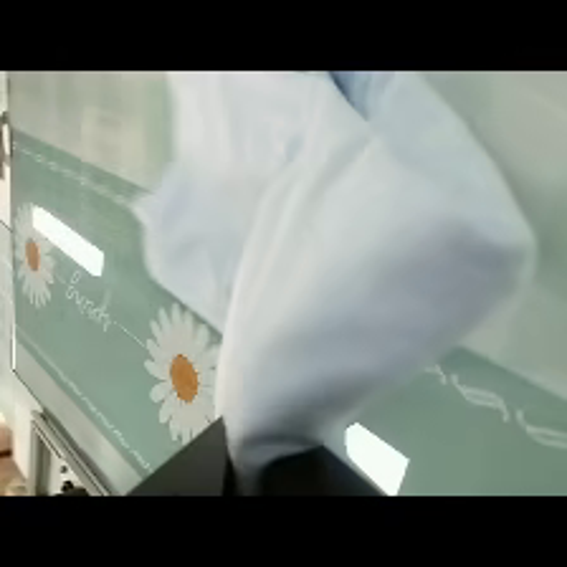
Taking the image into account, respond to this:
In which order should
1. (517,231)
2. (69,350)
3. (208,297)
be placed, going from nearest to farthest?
(517,231) < (208,297) < (69,350)

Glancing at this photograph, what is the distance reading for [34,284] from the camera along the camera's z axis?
0.74 meters

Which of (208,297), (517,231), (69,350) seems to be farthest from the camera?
(69,350)

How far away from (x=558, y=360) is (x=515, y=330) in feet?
0.07

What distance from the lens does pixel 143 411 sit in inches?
22.19

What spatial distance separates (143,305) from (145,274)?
3.0cm

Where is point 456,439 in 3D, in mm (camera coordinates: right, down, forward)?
(109, 64, 299)

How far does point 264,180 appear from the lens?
375 millimetres

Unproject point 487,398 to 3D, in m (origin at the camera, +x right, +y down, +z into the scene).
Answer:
(0.118, 0.041, 0.283)

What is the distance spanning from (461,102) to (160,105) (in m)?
0.26

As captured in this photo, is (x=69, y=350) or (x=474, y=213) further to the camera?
(x=69, y=350)

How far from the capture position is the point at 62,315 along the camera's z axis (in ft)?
2.25

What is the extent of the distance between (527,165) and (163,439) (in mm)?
398

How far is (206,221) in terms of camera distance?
0.44 meters

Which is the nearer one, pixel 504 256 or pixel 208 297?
pixel 504 256

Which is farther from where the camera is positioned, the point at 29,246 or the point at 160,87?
the point at 29,246

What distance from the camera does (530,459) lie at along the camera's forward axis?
0.894ft

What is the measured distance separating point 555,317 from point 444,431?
86mm

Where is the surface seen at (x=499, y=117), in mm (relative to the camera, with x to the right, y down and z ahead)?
(110, -85, 252)

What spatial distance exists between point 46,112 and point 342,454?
48.9cm

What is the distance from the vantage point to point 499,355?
27.4cm

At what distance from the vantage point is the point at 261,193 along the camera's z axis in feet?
1.24

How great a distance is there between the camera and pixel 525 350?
10.40 inches
